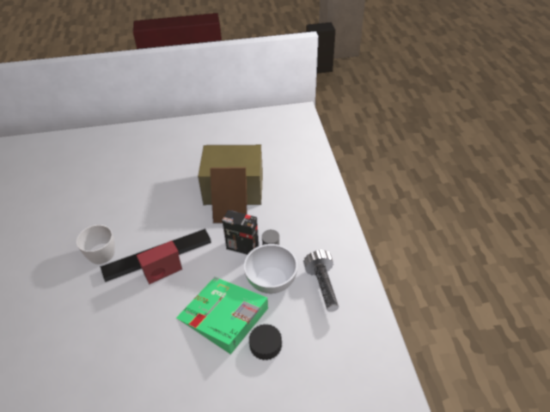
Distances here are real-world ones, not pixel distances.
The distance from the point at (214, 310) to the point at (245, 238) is 130 mm.
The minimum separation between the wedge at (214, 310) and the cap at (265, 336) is 9 mm.
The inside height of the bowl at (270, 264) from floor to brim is 39 mm.
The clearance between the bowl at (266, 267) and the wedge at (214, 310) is 6 mm.
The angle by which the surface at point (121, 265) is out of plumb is 90 deg.
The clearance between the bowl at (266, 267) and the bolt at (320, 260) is 13 mm.
